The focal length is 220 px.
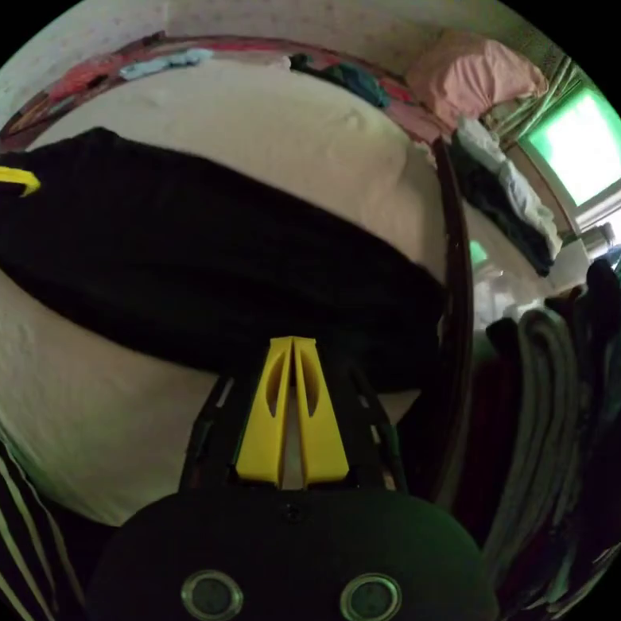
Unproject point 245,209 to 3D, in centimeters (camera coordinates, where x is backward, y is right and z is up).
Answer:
(-27.1, -8.2, 13.4)

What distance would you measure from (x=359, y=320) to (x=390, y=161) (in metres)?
0.378

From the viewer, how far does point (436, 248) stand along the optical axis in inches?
14.07

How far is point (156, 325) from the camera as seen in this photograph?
199 mm

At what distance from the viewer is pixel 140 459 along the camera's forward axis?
158 mm

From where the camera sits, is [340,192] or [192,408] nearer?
[192,408]

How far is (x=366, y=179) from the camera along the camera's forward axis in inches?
14.21

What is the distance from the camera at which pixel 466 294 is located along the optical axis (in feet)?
0.913

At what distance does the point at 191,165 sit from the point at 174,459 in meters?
0.395

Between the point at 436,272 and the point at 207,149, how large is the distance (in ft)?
1.395

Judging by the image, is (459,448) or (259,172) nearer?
(459,448)

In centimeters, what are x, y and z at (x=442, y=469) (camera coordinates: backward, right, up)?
(-18.9, 15.8, -17.4)

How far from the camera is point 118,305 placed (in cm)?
19.3

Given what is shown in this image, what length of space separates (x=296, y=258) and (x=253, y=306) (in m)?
0.079

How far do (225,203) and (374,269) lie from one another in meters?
0.213

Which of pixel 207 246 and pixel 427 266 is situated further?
pixel 427 266

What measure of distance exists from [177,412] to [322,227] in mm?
282

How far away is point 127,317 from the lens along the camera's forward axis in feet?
0.633

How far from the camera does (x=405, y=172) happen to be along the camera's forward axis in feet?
1.358

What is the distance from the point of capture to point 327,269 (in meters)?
0.269

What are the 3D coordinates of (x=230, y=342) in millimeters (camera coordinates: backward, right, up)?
(-216, -81, -31)
